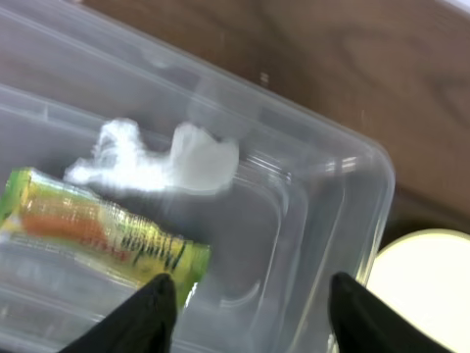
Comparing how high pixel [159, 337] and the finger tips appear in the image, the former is lower.
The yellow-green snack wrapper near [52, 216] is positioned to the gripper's left.
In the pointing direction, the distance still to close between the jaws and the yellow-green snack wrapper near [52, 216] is 9.3 cm.
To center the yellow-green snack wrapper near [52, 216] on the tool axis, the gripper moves 12.0 cm left and 3.5 cm down.
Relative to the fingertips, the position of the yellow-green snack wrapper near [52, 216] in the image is higher.
